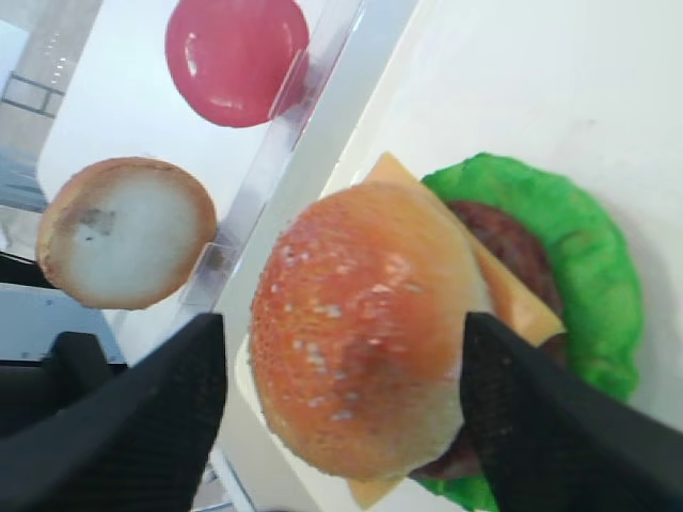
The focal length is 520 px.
Query: What's the distance from my viewpoint to pixel (434, 315)?
Result: 13.4 centimetres.
Query: What's the distance from my viewpoint to pixel (440, 125)?
Result: 24.1 centimetres.
Query: What's the distance from my viewpoint to pixel (416, 379)?
Result: 13.4 centimetres.
Query: What's the distance from my viewpoint to pixel (133, 381)?
Result: 8.7 centimetres.
Query: What's the distance from my viewpoint to pixel (167, 57)?
Result: 26.3 centimetres.
Query: What's the distance from my viewpoint to pixel (456, 395)?
Result: 13.8 centimetres.
